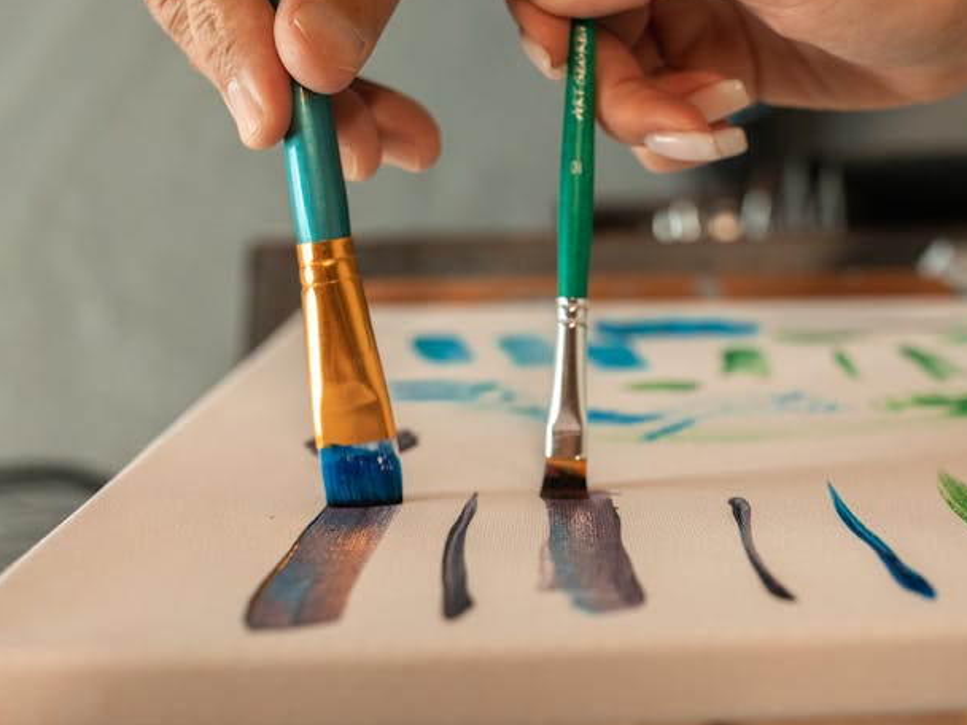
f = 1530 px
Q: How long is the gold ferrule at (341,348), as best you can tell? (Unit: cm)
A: 3.6 cm
